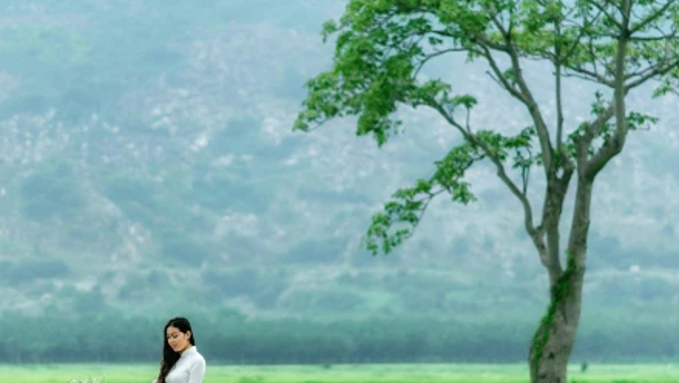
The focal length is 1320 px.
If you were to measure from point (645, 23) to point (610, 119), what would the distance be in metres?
2.46

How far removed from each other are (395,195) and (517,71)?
4.18 meters

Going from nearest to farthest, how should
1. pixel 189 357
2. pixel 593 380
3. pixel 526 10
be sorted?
pixel 189 357
pixel 526 10
pixel 593 380

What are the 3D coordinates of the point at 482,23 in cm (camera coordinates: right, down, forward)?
(333, -391, 3126)

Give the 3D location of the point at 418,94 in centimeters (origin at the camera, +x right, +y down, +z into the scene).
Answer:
(192, -234, 3236)

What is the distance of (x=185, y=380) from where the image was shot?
12292 mm

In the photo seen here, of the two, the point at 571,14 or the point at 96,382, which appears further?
the point at 571,14

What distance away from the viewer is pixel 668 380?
7714cm

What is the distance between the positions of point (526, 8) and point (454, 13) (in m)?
1.72

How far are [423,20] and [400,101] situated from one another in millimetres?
2124

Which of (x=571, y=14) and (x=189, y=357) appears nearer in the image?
(x=189, y=357)

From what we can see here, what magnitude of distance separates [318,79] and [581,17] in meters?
6.47

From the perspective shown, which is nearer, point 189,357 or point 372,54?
point 189,357

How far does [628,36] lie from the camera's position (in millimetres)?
31661

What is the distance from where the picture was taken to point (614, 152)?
31180 millimetres

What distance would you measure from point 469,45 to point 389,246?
525 centimetres

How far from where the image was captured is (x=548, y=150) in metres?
31.9

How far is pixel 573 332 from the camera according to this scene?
3143 cm

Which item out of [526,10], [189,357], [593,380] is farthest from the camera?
[593,380]

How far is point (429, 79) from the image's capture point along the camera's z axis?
32.5 metres

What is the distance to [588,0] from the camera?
31482 mm

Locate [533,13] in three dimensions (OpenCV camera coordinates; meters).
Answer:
(4.48, -4.13, 31.09)

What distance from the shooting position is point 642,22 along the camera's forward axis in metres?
31.9
